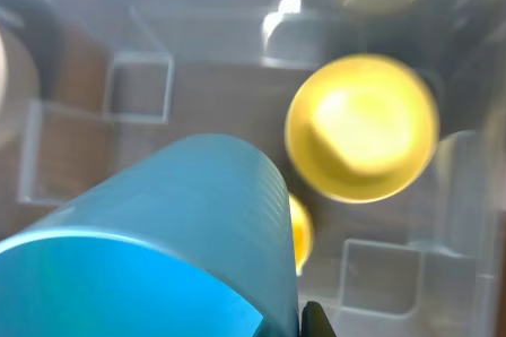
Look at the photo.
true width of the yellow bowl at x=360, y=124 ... 12.1 cm.
